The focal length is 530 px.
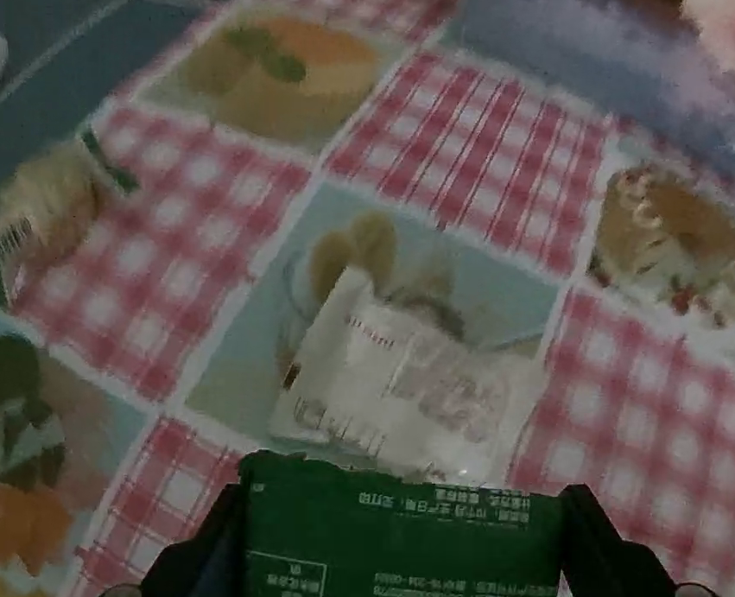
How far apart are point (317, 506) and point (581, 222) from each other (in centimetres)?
19.8

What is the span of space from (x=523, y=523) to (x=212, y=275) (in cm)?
15.7

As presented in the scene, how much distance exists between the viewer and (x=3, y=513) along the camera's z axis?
6.11 inches

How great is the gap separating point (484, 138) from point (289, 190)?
0.344ft

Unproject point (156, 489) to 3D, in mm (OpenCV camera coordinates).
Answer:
(-76, 65, 168)

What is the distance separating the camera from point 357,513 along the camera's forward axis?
100 mm

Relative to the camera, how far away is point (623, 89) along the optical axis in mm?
279

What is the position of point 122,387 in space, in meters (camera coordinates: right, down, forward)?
(-0.094, 0.032, 0.185)

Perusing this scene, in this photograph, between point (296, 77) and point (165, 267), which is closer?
point (165, 267)

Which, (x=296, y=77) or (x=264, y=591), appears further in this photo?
(x=296, y=77)

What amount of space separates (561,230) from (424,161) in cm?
7.3

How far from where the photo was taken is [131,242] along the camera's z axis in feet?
0.706

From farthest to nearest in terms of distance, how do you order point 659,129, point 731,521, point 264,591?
point 659,129
point 731,521
point 264,591

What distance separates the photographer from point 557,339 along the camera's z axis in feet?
0.689

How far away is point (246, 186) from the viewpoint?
9.19 inches

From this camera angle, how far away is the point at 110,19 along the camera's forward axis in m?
0.300

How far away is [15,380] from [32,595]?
0.086 meters

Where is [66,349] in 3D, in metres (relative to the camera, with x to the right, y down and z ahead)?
(-0.122, 0.018, 0.190)

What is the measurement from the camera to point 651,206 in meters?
0.254

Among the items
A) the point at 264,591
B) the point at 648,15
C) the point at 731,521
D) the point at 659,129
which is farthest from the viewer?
the point at 659,129

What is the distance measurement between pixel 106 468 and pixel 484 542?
140 millimetres

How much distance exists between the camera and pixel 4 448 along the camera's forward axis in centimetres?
16.7

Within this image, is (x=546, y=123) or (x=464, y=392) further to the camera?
(x=546, y=123)
